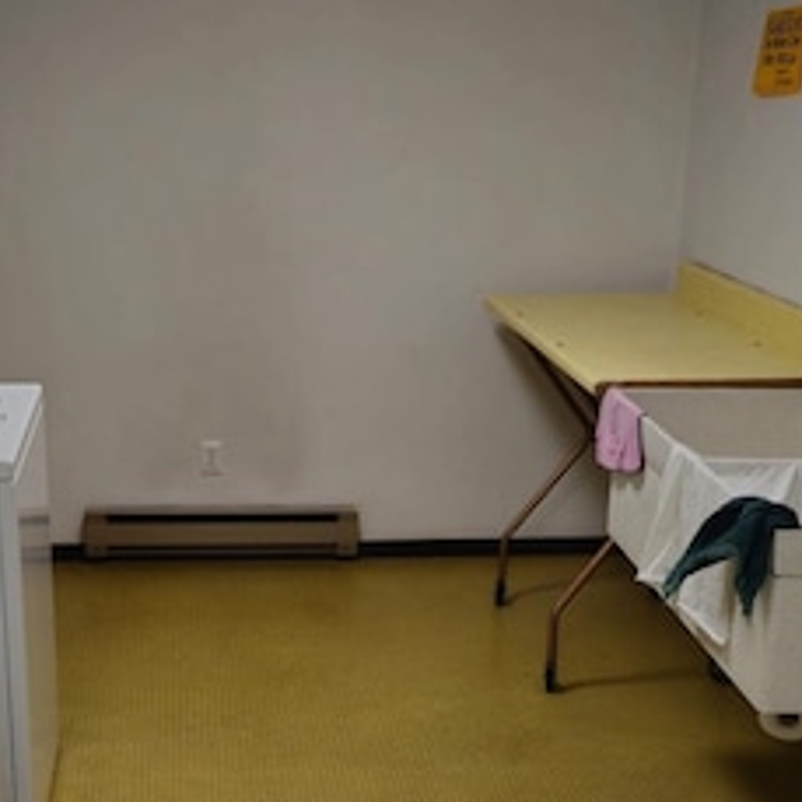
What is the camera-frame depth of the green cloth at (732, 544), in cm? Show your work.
Opposite edges: (662, 596), (797, 514)
Physical size across the line of sight ~ 25.7 cm
Size in the image = sqrt((797 - 662)**2 + (596 - 514)**2) = 158 px
Focal length ~ 1410 px
Distance = focal length * physical size / size in the image = 1410 * 25.7 / 158 = 229.3 cm
